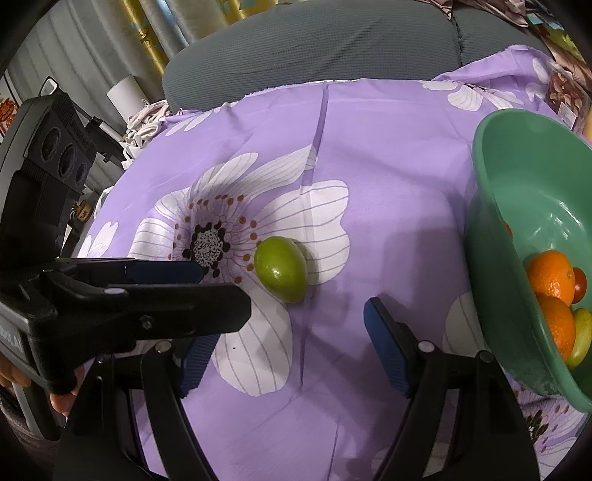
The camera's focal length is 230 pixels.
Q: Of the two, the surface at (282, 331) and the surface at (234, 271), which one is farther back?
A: The surface at (234, 271)
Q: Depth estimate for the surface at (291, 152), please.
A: 8.4 inches
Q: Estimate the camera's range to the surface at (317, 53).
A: 13.5 inches
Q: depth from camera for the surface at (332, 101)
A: 11.1 inches
